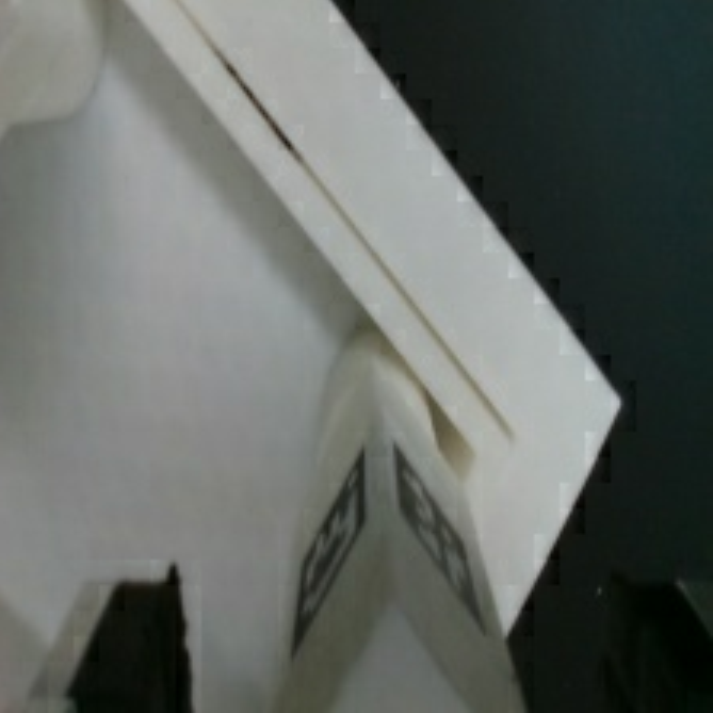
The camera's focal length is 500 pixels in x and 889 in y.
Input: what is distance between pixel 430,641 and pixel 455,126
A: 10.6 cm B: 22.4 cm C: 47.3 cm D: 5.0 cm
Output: A
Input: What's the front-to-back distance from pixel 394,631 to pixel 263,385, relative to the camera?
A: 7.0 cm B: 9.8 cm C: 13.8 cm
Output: B
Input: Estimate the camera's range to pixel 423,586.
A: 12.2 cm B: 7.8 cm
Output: B
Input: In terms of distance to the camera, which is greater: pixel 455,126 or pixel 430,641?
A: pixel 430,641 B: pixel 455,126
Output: B
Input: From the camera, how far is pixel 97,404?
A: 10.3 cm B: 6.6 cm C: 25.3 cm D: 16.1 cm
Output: D
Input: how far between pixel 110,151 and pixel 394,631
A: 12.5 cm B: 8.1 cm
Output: A
